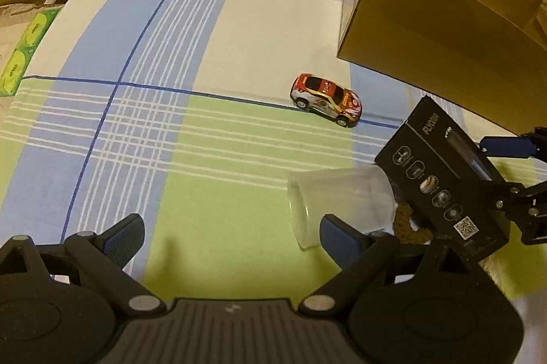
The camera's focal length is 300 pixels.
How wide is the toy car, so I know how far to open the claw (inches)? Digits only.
1.1
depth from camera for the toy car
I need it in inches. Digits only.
9.3
